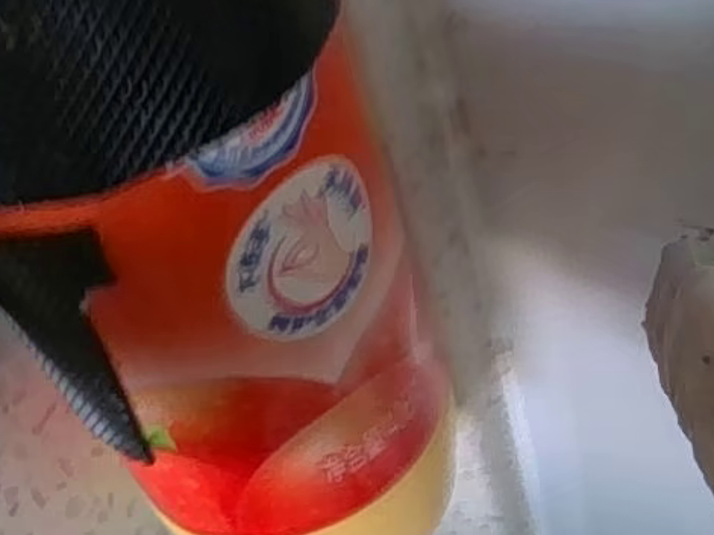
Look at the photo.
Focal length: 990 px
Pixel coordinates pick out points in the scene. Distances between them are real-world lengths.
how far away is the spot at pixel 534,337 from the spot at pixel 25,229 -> 113 millimetres.
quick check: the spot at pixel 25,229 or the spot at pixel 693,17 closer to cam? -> The spot at pixel 25,229.
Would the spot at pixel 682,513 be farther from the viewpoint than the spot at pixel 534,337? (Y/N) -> Y.
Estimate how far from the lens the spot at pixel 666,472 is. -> 209 millimetres.
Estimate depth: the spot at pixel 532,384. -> 201 millimetres.
